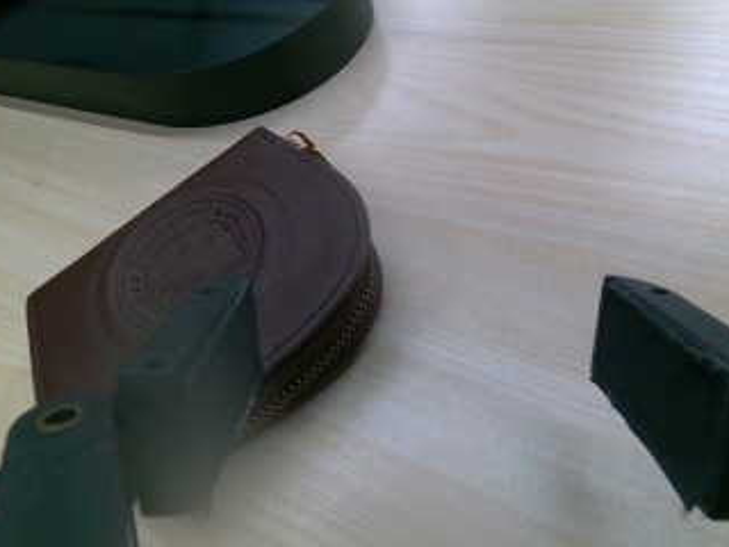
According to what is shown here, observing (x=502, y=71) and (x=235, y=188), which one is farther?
(x=502, y=71)

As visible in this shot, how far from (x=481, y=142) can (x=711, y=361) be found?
5.83 inches

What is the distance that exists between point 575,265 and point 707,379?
98 millimetres

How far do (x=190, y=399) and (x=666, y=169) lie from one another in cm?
17.7

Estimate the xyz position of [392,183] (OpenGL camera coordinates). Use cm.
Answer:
(1.2, 3.6, -19.6)

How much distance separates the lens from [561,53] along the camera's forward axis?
21.9cm

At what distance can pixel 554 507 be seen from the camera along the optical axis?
124 mm

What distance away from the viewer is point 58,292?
0.158 meters

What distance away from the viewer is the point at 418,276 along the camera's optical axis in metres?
0.170

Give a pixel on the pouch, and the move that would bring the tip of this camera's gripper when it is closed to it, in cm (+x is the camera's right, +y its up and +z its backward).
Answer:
(231, 245), offset (-5.3, 1.5, -3.9)

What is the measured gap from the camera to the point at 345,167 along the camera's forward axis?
0.206 m

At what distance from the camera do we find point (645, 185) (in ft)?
0.562

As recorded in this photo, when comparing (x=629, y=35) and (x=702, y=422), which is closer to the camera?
(x=702, y=422)

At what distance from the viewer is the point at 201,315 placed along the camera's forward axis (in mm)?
81

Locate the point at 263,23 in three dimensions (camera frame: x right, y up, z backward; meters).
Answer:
(-0.057, 0.141, -0.281)

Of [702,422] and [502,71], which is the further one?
[502,71]

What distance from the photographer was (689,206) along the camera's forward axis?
0.535 feet

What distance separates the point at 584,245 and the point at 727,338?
0.098 meters
